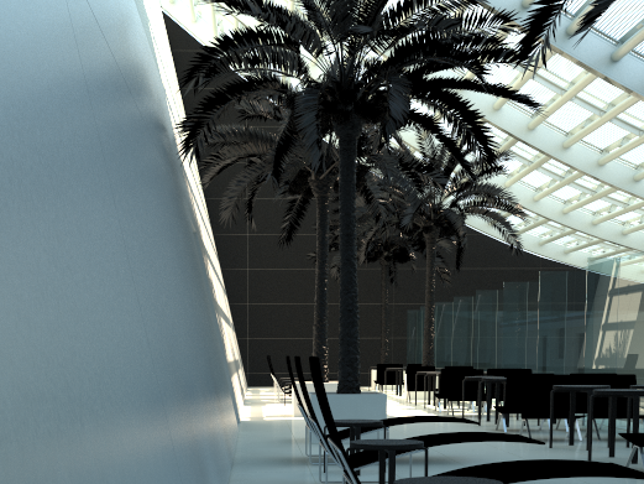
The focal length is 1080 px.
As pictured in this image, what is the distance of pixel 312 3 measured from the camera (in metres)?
13.8

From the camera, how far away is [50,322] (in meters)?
2.76

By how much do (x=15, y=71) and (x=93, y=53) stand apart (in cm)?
299

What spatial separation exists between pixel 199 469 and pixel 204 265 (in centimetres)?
1229

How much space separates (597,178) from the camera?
90.1 ft

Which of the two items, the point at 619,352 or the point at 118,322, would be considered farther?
the point at 619,352

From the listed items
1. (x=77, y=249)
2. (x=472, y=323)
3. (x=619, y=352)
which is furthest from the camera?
(x=472, y=323)

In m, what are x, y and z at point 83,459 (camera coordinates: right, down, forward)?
(-0.61, 0.55, 2.71)

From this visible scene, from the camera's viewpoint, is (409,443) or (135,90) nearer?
(409,443)

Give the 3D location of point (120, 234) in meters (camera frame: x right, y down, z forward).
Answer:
(-0.95, -0.03, 5.21)

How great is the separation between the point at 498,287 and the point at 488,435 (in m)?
30.9

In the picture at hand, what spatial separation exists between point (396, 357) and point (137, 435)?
3576 cm

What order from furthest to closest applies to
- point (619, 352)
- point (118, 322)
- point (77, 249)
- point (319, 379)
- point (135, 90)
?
1. point (619, 352)
2. point (135, 90)
3. point (319, 379)
4. point (118, 322)
5. point (77, 249)

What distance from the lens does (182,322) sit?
27.7ft

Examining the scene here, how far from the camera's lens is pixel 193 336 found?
31.5 ft

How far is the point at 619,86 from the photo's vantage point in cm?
2147

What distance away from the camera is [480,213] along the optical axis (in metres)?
28.5

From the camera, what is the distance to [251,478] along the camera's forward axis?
32.8 feet

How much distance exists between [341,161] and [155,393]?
10174 millimetres

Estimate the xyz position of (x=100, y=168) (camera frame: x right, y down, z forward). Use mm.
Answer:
(-1002, -319, 5039)

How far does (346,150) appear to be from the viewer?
14944 millimetres

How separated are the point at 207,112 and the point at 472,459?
6490 mm

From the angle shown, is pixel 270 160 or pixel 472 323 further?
pixel 472 323
